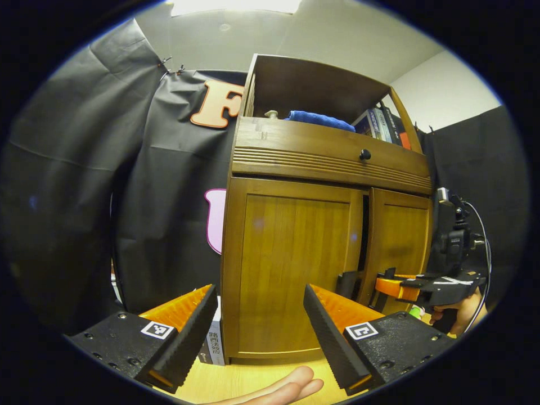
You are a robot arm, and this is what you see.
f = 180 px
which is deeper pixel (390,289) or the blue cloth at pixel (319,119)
The blue cloth at pixel (319,119).
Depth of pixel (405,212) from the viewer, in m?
0.345 m.
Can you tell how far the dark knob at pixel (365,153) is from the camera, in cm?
32.7 cm.
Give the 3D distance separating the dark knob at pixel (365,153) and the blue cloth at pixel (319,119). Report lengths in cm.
14.1 cm.
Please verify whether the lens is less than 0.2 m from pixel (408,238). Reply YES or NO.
NO.
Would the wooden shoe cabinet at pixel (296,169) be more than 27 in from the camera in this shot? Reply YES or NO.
NO.
